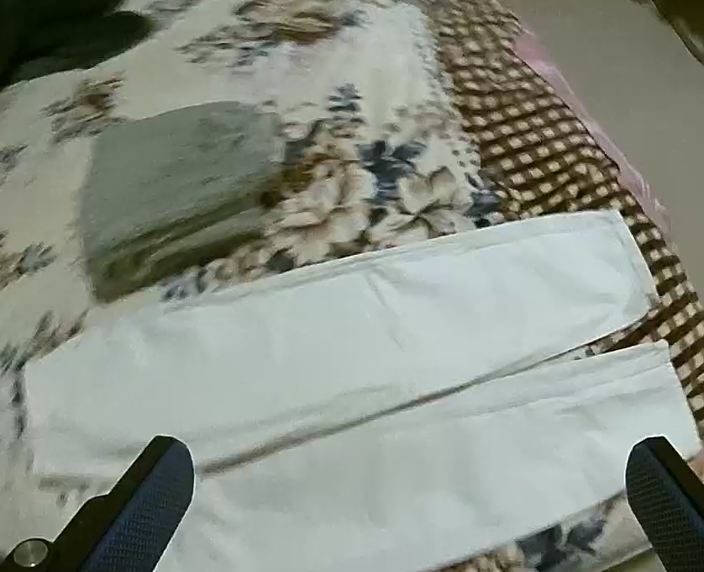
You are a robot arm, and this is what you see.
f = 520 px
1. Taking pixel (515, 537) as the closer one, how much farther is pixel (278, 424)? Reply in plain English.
Behind pixel (515, 537), at a greater camera distance, sits pixel (278, 424), by 7.4 cm.
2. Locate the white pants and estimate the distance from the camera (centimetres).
(364, 368), 53.8 cm
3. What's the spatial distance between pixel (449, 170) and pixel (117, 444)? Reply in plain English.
Taking depth into account, pixel (449, 170) and pixel (117, 444) are 52.2 cm apart.
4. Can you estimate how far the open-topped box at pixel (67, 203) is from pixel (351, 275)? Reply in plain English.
This image doesn't seem to have an open-topped box in it.
